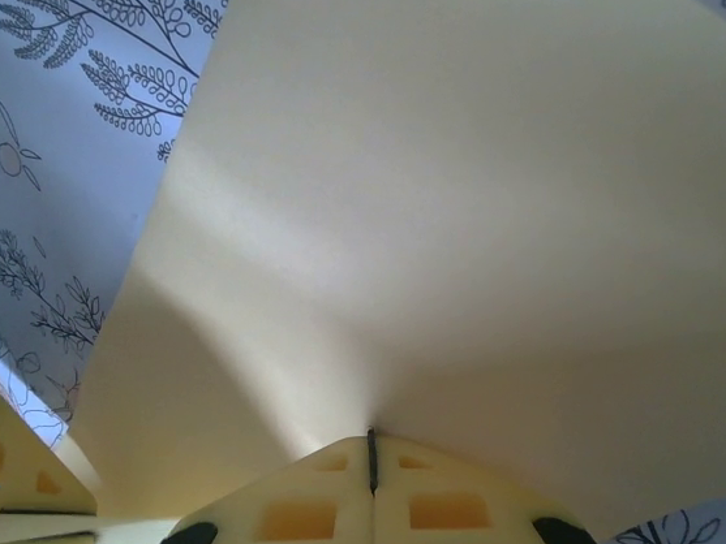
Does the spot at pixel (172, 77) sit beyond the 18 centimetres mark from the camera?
no

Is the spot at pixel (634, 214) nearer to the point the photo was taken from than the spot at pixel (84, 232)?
yes

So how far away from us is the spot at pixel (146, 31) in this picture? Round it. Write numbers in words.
nine centimetres

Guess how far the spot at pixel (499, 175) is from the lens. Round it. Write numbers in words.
seven centimetres

